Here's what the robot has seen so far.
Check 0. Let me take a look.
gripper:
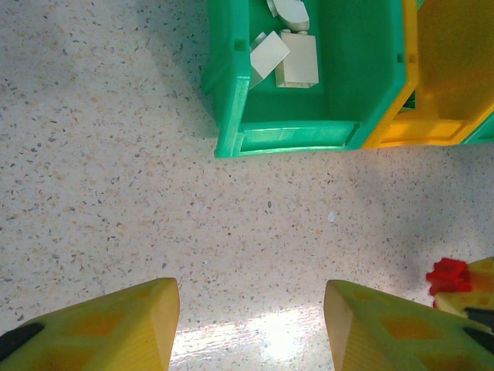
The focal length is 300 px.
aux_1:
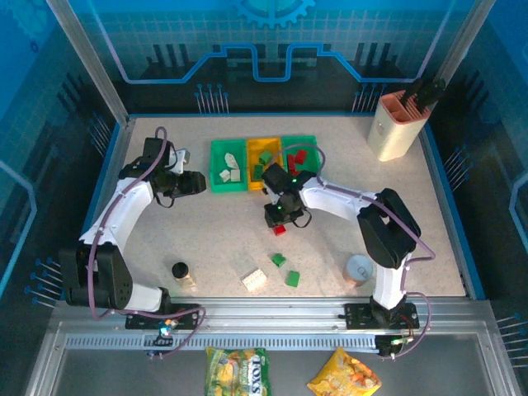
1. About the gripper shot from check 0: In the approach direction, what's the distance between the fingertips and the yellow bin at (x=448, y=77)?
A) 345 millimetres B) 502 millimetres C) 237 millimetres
C)
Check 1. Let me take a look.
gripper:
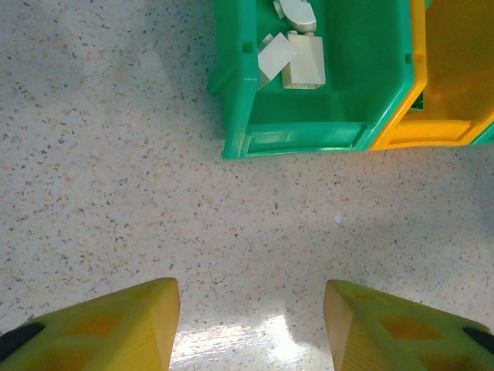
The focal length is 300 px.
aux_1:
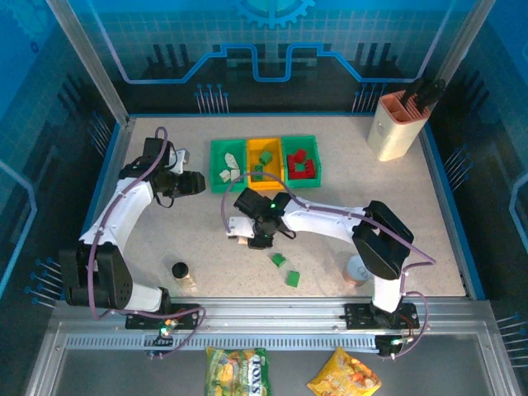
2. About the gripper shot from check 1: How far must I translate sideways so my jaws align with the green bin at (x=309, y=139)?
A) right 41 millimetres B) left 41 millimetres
A)
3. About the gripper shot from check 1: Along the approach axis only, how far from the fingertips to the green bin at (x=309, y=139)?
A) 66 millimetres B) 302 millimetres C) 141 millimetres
C)
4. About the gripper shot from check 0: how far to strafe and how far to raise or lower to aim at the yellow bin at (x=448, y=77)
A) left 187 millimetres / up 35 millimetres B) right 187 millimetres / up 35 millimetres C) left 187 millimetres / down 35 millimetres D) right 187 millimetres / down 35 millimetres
B)
